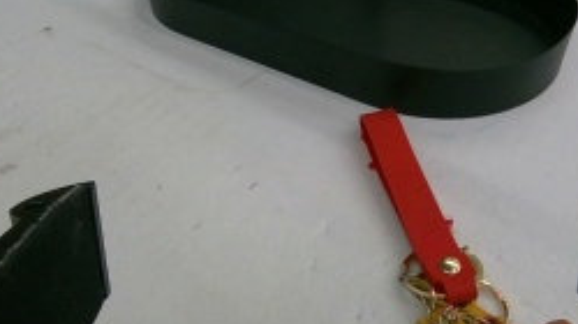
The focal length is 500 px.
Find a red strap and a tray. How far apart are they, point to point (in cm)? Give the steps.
Red strap: pixel (438, 248), depth ≈ 18.8 cm
Tray: pixel (419, 24), depth ≈ 32.5 cm
Gap in the image plane ≈ 13.0 cm
Depth gap = 32.5 - 18.8 = 13.7 cm
Distance = √(gap in the image plane² + depth gap²) = √(13.0² + 13.7²) = 18.9 cm
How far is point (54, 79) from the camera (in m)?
0.305
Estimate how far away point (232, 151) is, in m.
0.250
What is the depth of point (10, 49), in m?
0.335
